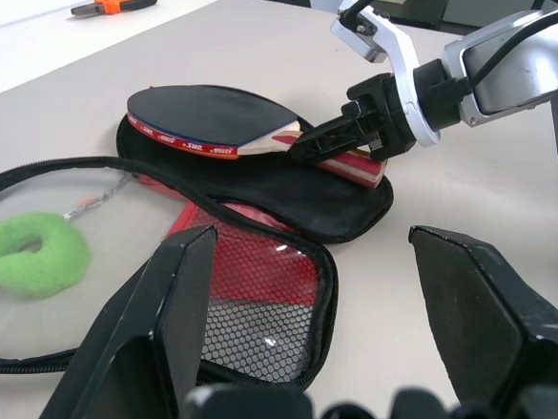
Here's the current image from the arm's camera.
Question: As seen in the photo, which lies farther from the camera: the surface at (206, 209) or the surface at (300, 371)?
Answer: the surface at (206, 209)

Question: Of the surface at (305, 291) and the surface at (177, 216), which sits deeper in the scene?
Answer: the surface at (177, 216)

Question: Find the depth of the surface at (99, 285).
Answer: 9.9 inches

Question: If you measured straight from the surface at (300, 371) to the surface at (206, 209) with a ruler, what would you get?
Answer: 5.4 inches

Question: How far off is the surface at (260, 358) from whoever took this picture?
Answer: 8.5 inches

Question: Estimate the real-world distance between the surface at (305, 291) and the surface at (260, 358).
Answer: 2.1 inches

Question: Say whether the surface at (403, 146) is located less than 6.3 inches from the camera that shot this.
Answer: no

